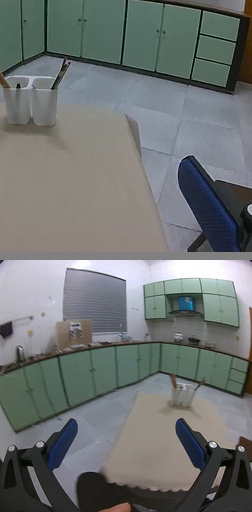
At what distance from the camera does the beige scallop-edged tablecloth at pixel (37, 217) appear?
0.43 meters

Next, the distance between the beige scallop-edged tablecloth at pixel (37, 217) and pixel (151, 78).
2.19 meters

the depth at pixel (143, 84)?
2.32 meters

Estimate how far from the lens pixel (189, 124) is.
1.80 meters

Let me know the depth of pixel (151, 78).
2.48 meters

